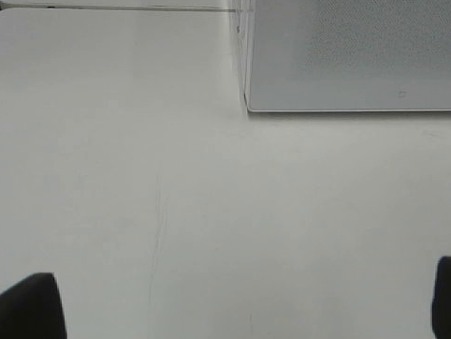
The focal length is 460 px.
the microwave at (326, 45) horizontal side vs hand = right
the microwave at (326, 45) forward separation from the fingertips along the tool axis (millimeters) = 394
